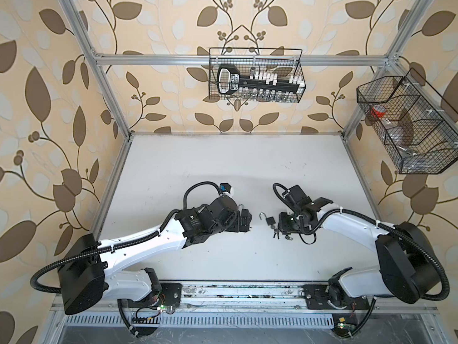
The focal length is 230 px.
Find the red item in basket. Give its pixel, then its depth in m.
(377, 110), 0.888 m
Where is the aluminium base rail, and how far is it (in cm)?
(202, 305), 73.9 cm
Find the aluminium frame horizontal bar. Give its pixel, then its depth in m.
(100, 60), 0.929 m
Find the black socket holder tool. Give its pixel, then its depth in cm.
(268, 86), 83.6 cm
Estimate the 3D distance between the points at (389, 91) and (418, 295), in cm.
73.2
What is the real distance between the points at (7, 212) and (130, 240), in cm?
38.0
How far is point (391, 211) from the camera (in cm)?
94.4
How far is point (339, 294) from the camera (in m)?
0.65
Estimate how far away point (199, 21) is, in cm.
84.1
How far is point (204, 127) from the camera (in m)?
1.24
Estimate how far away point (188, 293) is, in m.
0.76
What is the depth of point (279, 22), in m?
0.85
